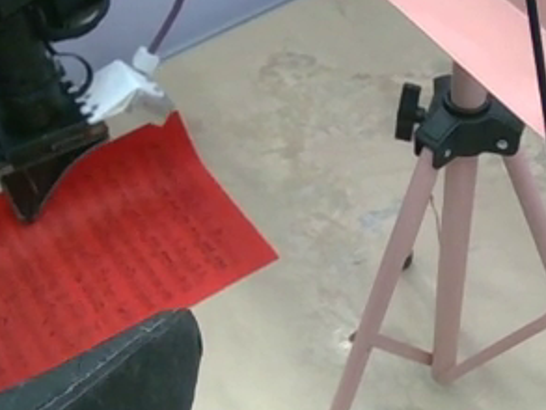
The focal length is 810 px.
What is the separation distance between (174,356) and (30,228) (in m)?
0.724

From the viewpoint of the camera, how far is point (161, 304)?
75.0 cm

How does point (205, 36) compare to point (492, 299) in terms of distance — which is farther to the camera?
point (205, 36)

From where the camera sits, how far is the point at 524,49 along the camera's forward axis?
27.3 centimetres

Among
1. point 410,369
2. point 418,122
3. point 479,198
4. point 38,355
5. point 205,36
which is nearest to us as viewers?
point 418,122

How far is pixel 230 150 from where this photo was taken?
2.881ft

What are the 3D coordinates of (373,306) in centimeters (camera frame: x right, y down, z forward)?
(6.4, 6.4, 51.0)

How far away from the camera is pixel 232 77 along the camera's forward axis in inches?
37.76

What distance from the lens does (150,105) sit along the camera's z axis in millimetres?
769

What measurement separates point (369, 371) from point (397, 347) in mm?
35

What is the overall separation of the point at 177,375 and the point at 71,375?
0.102ft

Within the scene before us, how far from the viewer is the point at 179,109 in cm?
93.1

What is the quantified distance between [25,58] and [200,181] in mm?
221

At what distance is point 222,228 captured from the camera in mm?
805

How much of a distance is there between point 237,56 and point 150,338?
2.875ft

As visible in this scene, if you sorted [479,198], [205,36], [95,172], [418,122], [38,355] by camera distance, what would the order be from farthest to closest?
[205,36], [95,172], [479,198], [38,355], [418,122]

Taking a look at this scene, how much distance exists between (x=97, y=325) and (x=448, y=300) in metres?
0.328

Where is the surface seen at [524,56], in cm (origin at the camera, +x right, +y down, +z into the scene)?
(8.7, -5.2, 27.1)

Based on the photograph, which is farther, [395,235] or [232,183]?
[232,183]

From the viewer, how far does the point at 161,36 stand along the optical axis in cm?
100.8

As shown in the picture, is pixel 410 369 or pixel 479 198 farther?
pixel 479 198

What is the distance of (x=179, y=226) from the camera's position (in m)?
0.811

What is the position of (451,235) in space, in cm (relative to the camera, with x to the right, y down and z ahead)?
(11.5, 2.0, 50.9)
